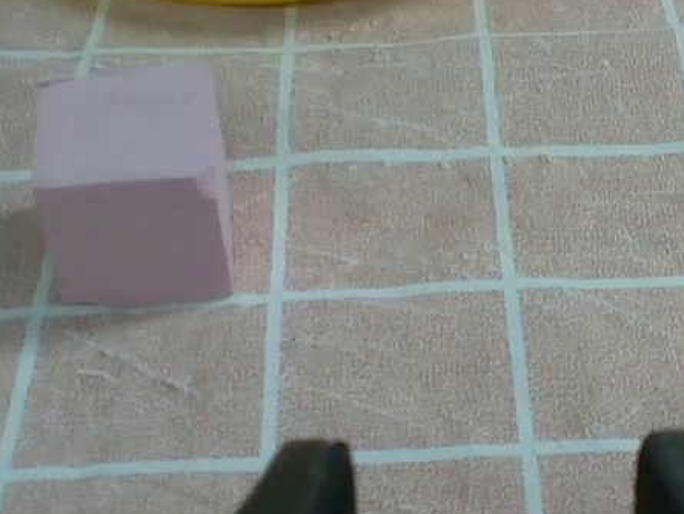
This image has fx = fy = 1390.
sensor-to-surface at (112, 333) distance: 11.3 inches
the surface at (265, 303) depth value: 11.4 inches
depth at the surface at (660, 423): 10.3 inches
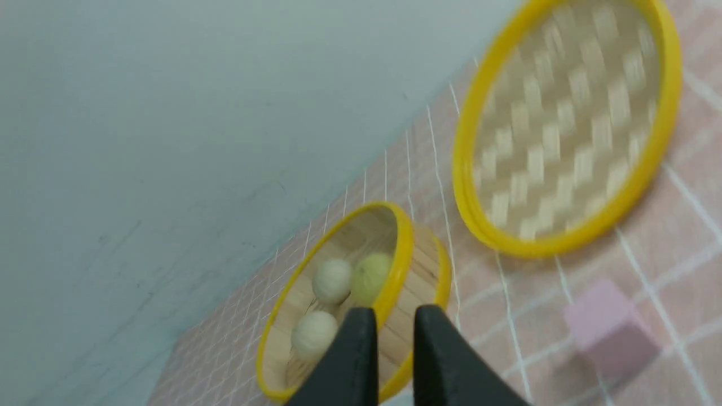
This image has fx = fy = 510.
sensor-to-surface at (317, 212) distance: 35.4 inches
the surface at (650, 383) depth value: 11.4 inches
depth at the surface at (409, 246): 18.3 inches
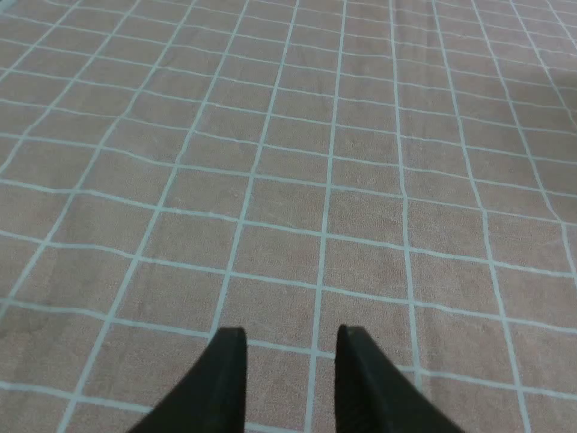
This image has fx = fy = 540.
sensor-to-surface at (227, 288) distance: 10.6 inches
the surface at (501, 329) depth value: 10.8 inches
depth at the surface at (546, 274): 12.2 inches
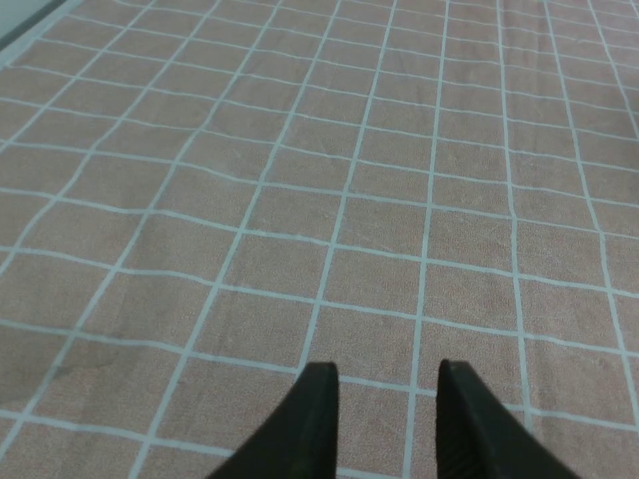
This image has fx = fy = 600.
sensor-to-surface at (437, 22) distance: 20.6 inches
the surface at (75, 135) depth value: 14.1 inches
depth at the surface at (560, 371): 10.1 inches
